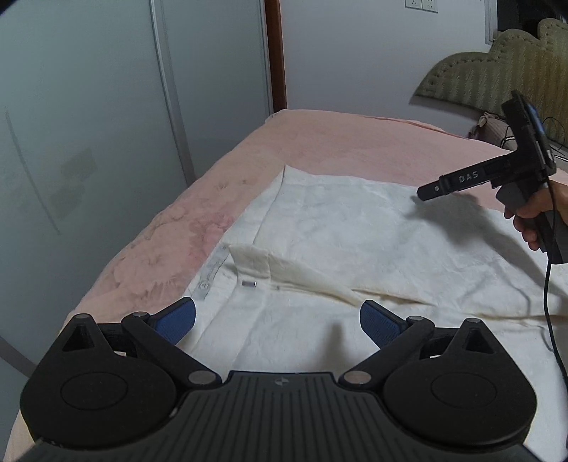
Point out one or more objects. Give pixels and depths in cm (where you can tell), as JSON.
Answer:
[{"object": "olive padded headboard", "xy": [497, 75]}, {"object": "black cable", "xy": [545, 302]}, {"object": "pink bed cover", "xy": [320, 142], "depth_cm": 52.9}, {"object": "pillow", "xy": [490, 128], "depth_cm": 87.7}]

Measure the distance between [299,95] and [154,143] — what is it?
997 millimetres

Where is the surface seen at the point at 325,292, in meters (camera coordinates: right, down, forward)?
(0.039, 0.047, 0.227)

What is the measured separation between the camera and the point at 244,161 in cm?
46.8

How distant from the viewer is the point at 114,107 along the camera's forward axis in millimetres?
512

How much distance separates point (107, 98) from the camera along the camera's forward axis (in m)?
0.481

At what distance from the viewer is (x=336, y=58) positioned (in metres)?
1.150

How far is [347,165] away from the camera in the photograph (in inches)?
17.80

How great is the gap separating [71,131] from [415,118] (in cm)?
147.9

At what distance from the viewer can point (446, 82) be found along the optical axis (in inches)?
38.14

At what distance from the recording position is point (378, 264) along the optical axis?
0.244 m

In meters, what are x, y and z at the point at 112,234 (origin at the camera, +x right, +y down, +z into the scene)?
(-0.444, -0.011, 0.606)

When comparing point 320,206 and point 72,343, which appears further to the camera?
point 320,206

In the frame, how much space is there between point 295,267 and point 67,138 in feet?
1.880

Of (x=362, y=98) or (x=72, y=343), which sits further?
(x=362, y=98)

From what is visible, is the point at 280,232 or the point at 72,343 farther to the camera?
the point at 280,232

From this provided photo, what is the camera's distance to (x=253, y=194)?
39.1cm
